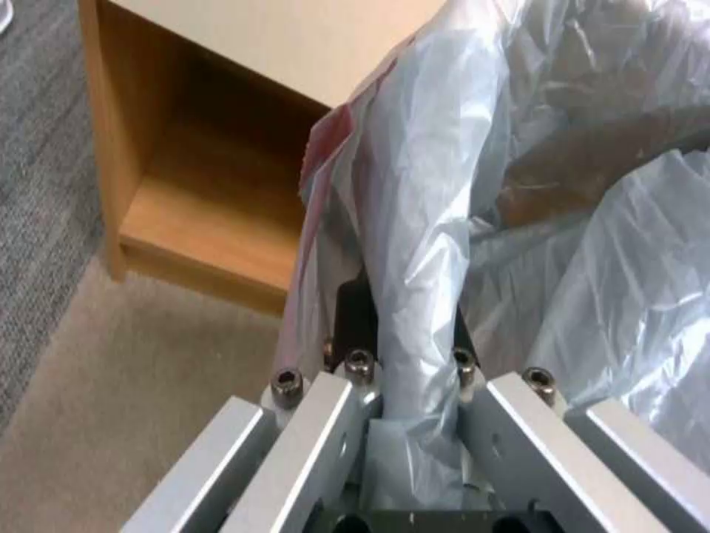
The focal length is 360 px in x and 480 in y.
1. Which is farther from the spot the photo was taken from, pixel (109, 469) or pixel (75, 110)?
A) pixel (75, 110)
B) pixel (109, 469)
A) pixel (75, 110)
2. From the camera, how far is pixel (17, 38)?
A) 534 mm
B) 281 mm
A) 534 mm
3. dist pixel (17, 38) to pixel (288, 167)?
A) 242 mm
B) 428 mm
B) 428 mm
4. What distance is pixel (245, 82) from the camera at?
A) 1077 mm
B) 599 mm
B) 599 mm
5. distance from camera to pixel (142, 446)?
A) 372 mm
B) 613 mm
A) 372 mm
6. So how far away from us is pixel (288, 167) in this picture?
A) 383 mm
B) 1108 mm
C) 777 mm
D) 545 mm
D) 545 mm
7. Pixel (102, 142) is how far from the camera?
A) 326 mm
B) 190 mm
A) 326 mm
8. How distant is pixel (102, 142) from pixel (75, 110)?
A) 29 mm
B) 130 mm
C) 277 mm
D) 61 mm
C) 277 mm
